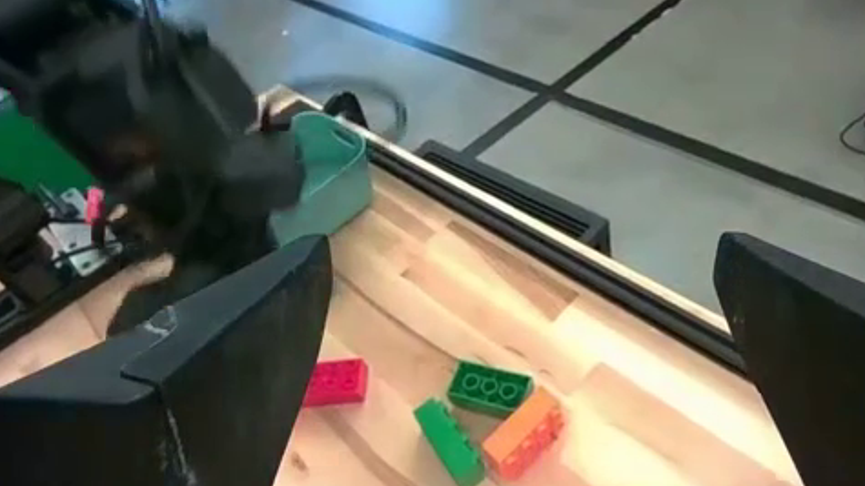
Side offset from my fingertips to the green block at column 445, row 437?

From here, 3.9 centimeters to the left.

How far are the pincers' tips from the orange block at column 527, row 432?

About 37.0 centimeters straight-line.

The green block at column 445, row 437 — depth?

The green block at column 445, row 437 sits about 44.1 centimeters away.

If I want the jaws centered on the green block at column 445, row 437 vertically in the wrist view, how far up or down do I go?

29.1 centimeters down in the wrist view.

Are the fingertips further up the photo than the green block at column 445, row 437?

Yes.

